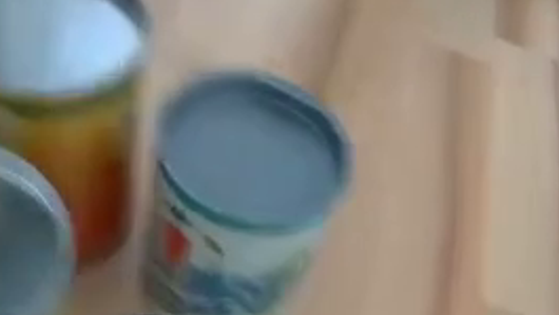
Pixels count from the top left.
**Question:** Do you think the point at 51,199 or the point at 150,149 is closer to the camera?
**Answer:** point at 51,199

**Question:** Do you think the point at 384,263 or the point at 13,305 is closer to the camera?
**Answer:** point at 13,305

**Question:** Do you think the point at 11,246 or the point at 292,60 is closer to the camera?
**Answer:** point at 11,246

**Question:** What's the distance to the point at 222,15 from the camera position, in metres? Number only.
**Answer:** 0.395

